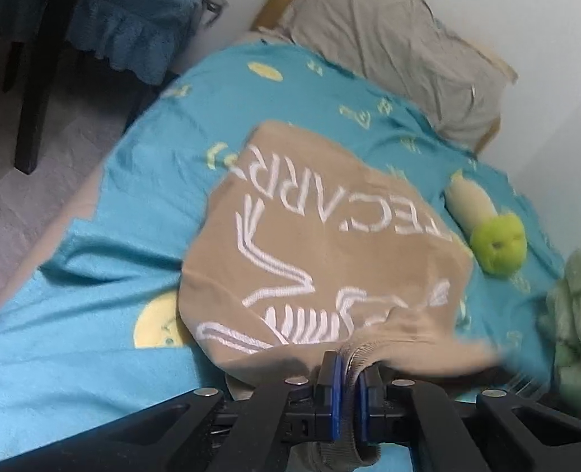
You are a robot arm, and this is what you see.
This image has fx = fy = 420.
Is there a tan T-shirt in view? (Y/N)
Y

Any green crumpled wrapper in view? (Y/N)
N

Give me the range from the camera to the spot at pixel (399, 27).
About 1.015 m

